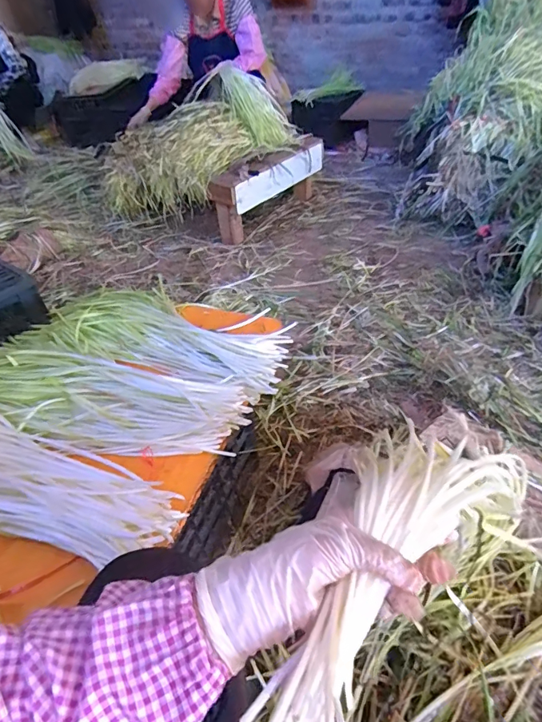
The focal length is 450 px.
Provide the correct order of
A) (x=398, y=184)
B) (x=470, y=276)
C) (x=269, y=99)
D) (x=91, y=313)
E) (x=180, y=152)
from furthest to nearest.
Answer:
(x=398, y=184) > (x=269, y=99) > (x=180, y=152) > (x=470, y=276) > (x=91, y=313)

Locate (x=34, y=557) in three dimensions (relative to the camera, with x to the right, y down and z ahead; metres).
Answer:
(-0.272, 0.226, 0.519)

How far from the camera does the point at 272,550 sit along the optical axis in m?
0.313

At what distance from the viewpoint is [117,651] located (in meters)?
0.292

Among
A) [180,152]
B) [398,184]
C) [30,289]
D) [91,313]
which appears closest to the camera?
[91,313]

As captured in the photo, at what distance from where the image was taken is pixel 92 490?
1.724 ft

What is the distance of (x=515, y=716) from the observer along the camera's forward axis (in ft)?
1.538

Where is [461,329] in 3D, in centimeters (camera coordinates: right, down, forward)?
(52.8, -8.7, 124.4)

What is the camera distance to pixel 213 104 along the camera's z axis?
180.7 centimetres

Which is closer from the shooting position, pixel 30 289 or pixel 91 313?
pixel 91 313

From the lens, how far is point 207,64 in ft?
7.201

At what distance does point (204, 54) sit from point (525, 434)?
86.66 inches

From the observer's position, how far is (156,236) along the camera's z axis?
1807 mm

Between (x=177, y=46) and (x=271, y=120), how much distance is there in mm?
709

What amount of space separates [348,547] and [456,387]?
32.84 inches

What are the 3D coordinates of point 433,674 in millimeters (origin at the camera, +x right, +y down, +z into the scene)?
(194, 375, 537)

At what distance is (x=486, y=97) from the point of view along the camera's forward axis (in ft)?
5.479

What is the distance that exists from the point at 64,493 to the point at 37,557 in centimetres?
7.7

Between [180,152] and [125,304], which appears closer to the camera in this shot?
[125,304]

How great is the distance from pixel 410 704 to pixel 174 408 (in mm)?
467

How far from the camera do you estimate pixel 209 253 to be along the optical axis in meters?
1.682

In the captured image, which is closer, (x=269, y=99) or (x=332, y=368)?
(x=332, y=368)

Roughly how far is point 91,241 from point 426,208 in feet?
4.286
